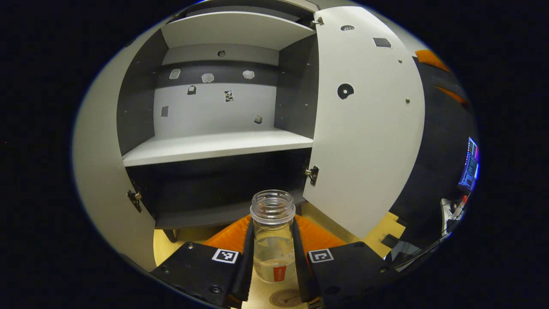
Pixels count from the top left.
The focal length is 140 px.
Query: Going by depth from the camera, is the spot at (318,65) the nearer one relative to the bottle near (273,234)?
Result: no
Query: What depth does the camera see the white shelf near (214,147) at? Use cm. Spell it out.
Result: twenty-six centimetres
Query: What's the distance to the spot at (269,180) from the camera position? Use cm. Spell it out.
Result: forty-five centimetres
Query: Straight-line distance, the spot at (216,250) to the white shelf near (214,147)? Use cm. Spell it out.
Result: twenty-four centimetres
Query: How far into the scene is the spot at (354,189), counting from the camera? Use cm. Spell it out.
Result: twenty-three centimetres
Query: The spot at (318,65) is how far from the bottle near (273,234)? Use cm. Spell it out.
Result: forty-two centimetres
